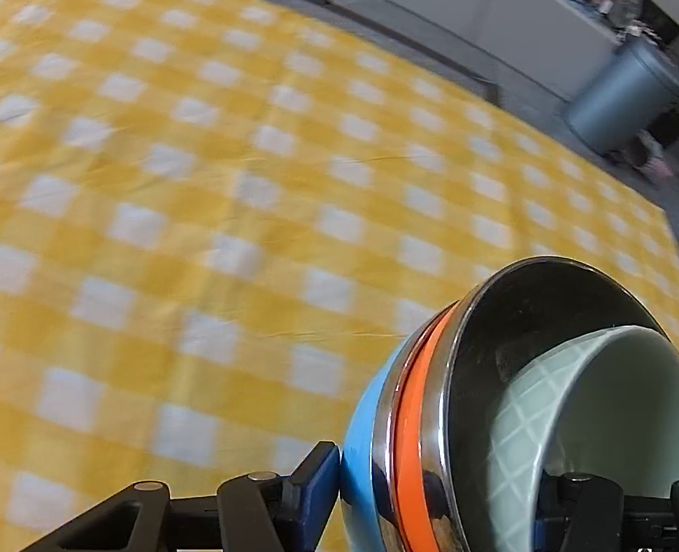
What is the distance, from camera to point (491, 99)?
4.516ft

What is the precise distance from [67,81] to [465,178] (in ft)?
1.076

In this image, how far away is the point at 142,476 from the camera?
0.706 ft

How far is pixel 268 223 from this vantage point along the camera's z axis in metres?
0.322

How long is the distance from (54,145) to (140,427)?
0.185m

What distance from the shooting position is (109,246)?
0.270 meters

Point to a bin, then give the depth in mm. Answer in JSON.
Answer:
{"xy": [622, 95], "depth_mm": 1354}

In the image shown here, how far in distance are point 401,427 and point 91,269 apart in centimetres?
21.3

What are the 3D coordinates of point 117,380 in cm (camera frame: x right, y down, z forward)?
(-10.9, 4.7, 23.5)

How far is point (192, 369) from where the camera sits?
25.4 centimetres

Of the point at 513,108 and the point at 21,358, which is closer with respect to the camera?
the point at 21,358

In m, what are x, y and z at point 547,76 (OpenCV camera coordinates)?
(0.661, -0.680, 1.545)

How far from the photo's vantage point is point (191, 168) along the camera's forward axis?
32.0 centimetres

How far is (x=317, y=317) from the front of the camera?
300 millimetres

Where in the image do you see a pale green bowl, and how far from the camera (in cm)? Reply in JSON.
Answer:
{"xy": [605, 417], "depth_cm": 15.2}

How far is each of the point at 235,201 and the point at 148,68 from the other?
5.52 inches

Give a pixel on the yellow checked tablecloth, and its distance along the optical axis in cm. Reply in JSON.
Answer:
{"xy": [143, 200], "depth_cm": 29.4}

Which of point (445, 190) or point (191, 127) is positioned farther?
point (445, 190)

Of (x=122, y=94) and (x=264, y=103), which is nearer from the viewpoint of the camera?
(x=122, y=94)

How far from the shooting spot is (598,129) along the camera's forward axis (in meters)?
1.456
